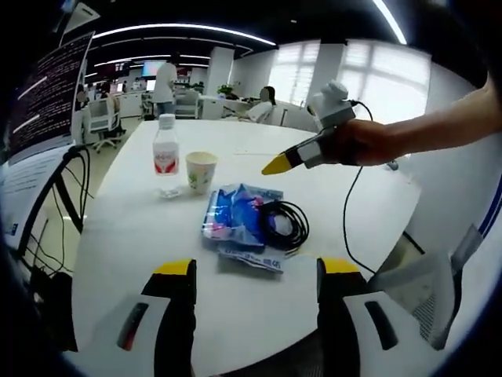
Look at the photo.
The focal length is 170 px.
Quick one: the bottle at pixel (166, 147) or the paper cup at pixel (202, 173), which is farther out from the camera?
the paper cup
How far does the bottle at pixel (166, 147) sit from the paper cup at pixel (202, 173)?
3.8 inches
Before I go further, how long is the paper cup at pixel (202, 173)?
3.8 inches
